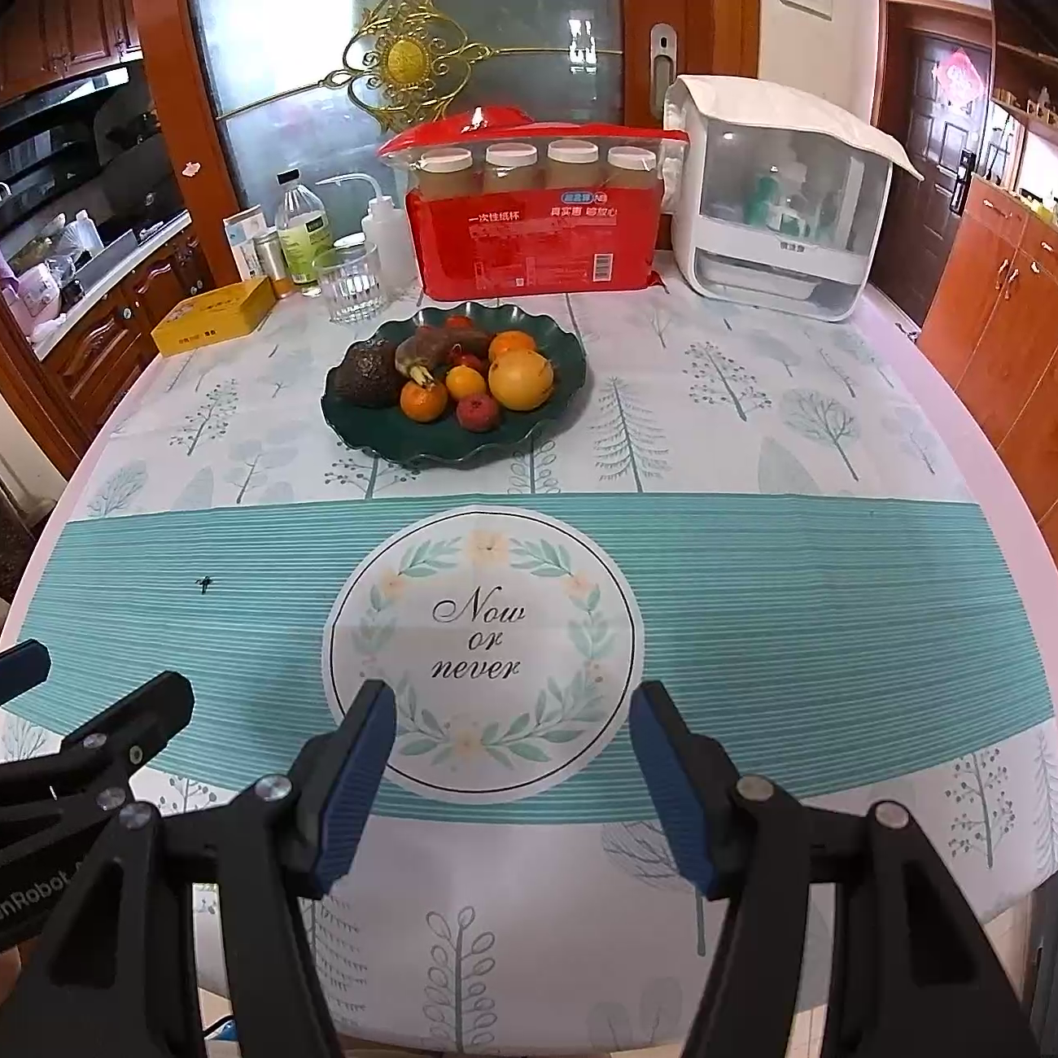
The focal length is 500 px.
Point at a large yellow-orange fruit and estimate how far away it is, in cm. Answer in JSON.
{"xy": [521, 376], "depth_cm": 37.8}
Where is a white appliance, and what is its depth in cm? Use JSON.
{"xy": [784, 192], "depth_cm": 39.5}
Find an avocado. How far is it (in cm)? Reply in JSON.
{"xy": [368, 380], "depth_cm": 39.5}
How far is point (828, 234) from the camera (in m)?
0.41
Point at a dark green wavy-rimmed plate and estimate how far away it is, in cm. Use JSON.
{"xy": [381, 431], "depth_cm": 40.5}
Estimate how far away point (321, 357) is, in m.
0.50
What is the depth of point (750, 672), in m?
0.28
